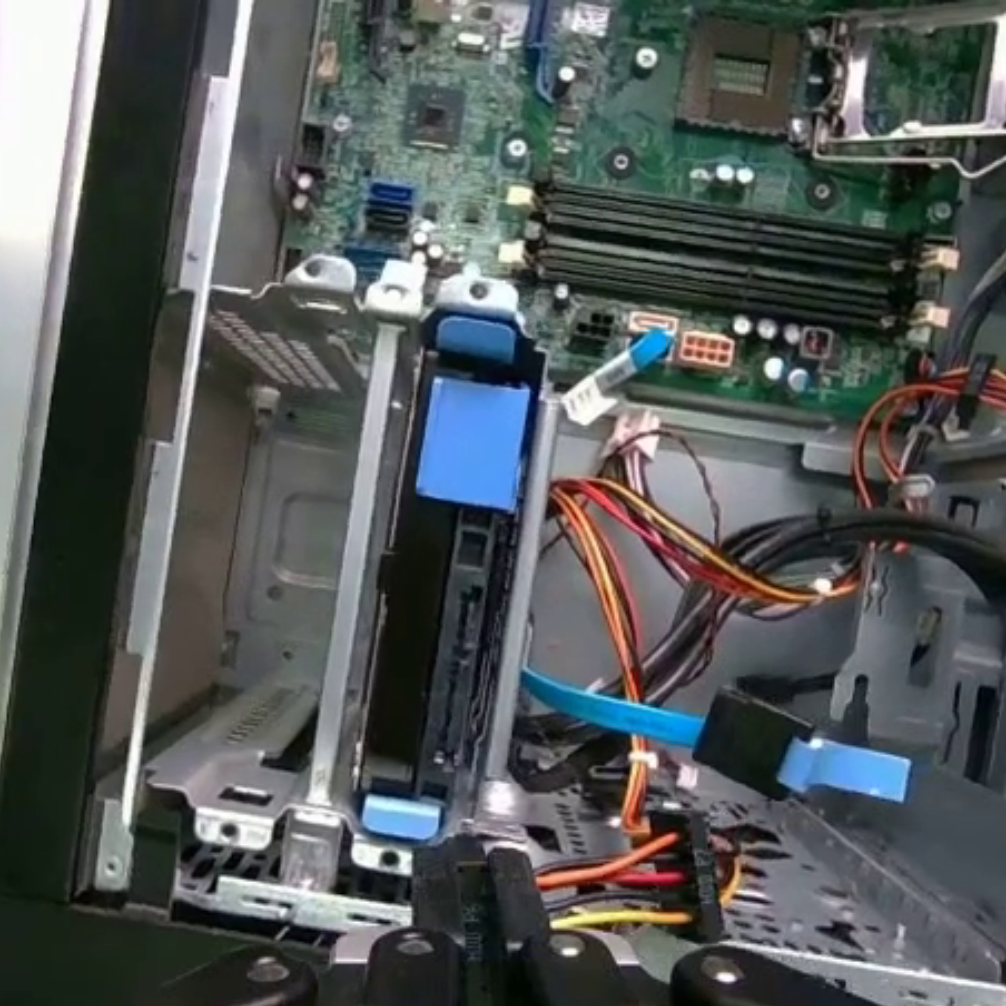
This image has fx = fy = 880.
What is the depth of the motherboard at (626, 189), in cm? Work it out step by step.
Actual span ≈ 24.5 cm
Endpoints: (296, 157), (952, 221)
Apparent span = sqrt((952 - 296)^2 + (221 - 157)^2) = 659 px
Depth = focal length * actual span / apparent span = 880 * 24.5 / 659 = 32.7 cm
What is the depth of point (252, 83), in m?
0.278
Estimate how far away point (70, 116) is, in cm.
35.4
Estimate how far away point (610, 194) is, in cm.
32.5
